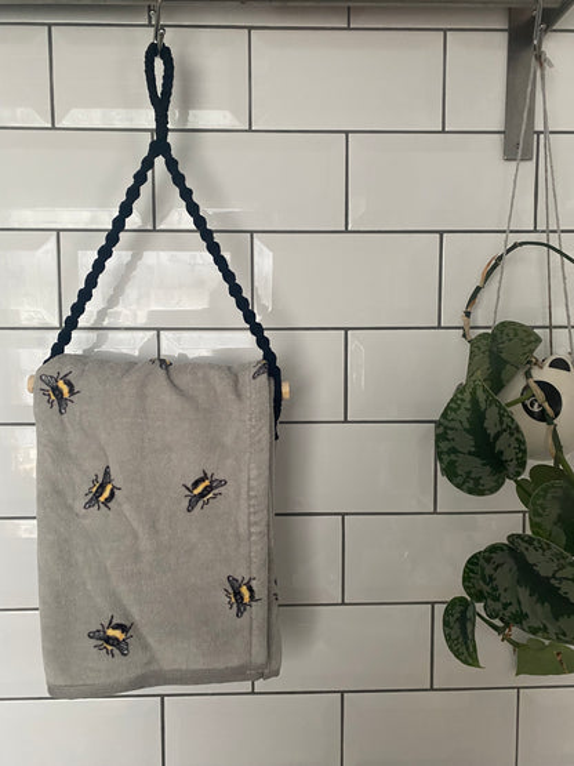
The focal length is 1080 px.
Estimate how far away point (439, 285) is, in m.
1.164
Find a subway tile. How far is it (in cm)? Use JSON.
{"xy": [127, 84], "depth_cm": 112.4}
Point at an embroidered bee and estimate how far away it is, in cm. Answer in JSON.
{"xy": [101, 490], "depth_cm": 105.0}
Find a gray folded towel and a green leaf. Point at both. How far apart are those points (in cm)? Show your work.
Gray folded towel: pixel (153, 523), depth ~ 104.9 cm
Green leaf: pixel (479, 440), depth ~ 101.5 cm
Gap across the image ~ 32.2 cm
Depth gap = 104.9 - 101.5 = 3.4 cm
Total distance = sqrt(gap across the image**2 + depth gap**2) = sqrt(32.2**2 + 3.4**2) = 32.4 cm
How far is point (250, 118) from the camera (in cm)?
113.3
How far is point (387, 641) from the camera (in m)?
1.200
